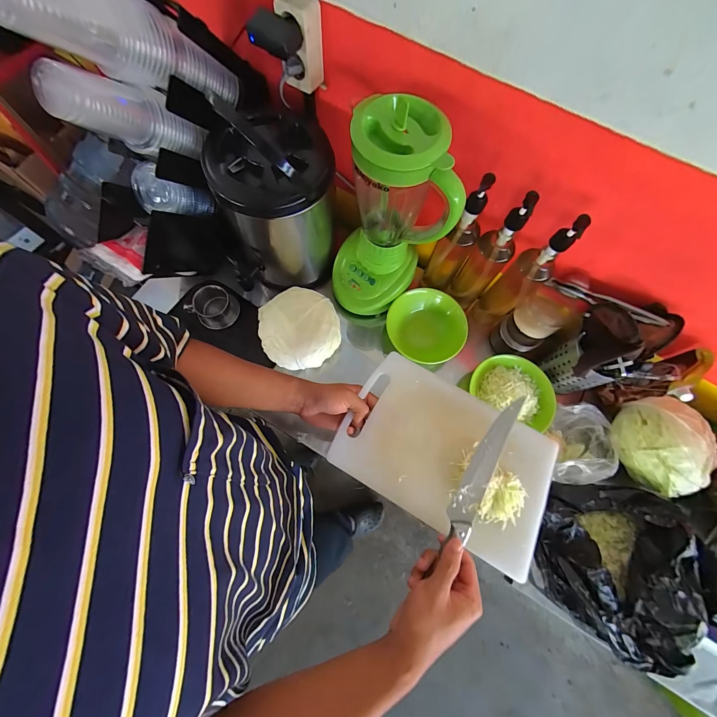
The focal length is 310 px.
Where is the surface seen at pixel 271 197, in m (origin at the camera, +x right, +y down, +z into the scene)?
(-0.141, -0.261, 0.503)

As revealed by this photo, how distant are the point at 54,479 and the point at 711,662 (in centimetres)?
101.6

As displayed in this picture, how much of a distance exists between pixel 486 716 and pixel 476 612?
4.088 feet

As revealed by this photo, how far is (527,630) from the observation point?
3.901ft

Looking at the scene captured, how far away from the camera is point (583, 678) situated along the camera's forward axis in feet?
3.805

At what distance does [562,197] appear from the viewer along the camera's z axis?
1.556ft

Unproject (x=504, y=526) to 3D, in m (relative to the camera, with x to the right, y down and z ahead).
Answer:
(0.200, 0.230, 0.426)

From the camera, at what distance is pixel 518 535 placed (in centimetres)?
42.3

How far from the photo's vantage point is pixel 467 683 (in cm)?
113.5

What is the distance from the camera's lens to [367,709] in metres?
0.312

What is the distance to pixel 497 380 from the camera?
0.648 m

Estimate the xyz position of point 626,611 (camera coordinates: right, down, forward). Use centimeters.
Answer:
(46.6, 44.1, 54.2)

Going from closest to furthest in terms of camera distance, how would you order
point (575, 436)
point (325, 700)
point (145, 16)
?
1. point (325, 700)
2. point (145, 16)
3. point (575, 436)

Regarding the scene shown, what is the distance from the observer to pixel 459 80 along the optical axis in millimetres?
428

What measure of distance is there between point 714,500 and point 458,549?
1.981 ft

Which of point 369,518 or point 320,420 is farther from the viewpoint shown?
point 369,518

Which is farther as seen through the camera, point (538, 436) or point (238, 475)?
point (538, 436)

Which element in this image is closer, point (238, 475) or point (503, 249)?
point (238, 475)

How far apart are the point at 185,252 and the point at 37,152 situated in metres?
0.418

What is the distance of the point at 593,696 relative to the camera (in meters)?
1.134

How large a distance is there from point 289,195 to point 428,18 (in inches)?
13.56

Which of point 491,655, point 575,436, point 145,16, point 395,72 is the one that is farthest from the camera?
point 491,655

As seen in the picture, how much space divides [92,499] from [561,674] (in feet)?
5.566
